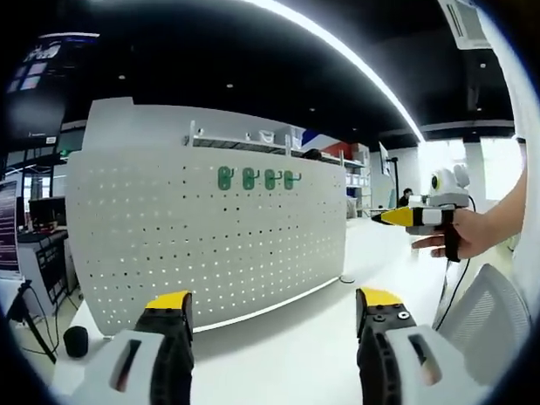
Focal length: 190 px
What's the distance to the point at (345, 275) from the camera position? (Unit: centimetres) 57 centimeters
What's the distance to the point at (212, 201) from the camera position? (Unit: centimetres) 33 centimeters
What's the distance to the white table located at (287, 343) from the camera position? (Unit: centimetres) 28 centimeters
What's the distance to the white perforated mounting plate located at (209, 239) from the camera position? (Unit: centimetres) 32 centimeters
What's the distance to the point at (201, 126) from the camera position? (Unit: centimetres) 267 centimeters
